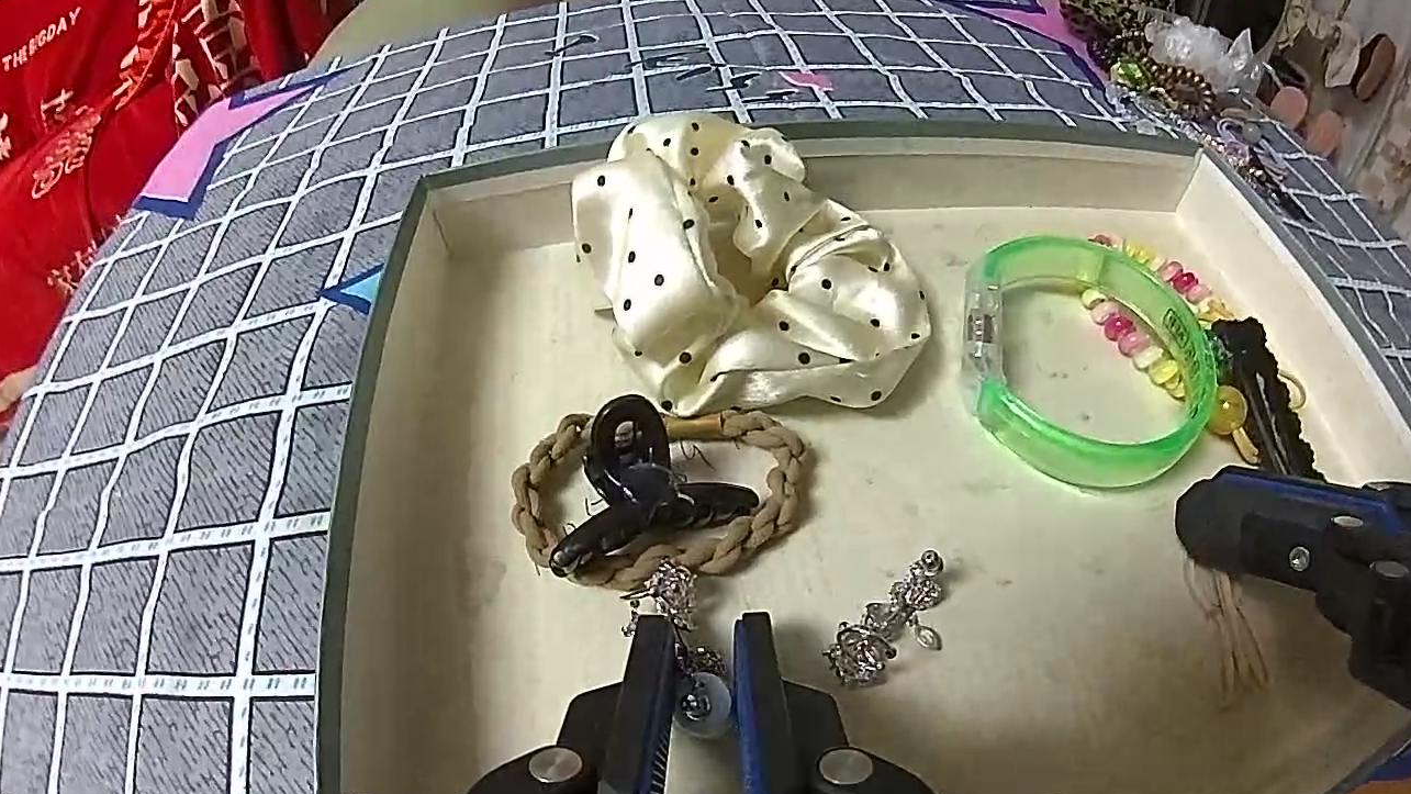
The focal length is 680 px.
Prompt: Were the photo reflected across its horizontal midline, where would the cream tray located at 1075,673 end up, right or left?
A) left
B) right
Response: B

Prompt: If this photo were printed as a transparency, would the cream tray located at 1075,673 appear on the left or right when viewed face-down?
A) right
B) left
Response: B

